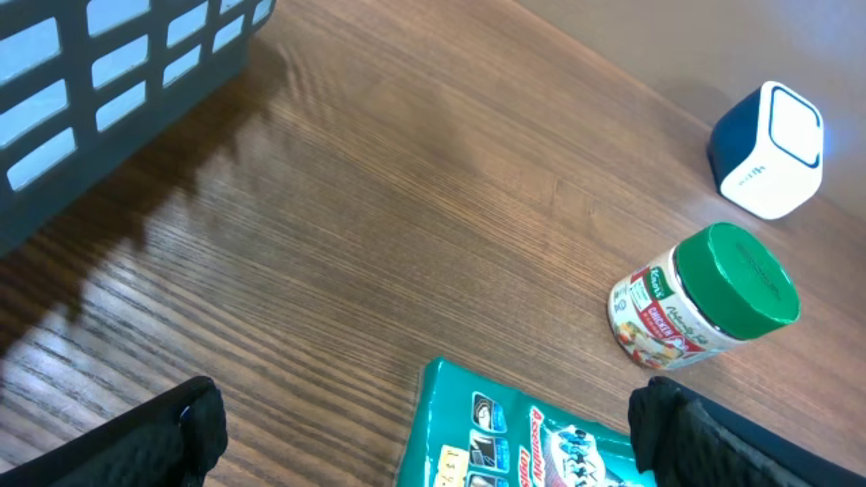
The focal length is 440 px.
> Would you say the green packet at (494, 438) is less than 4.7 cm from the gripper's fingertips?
No.
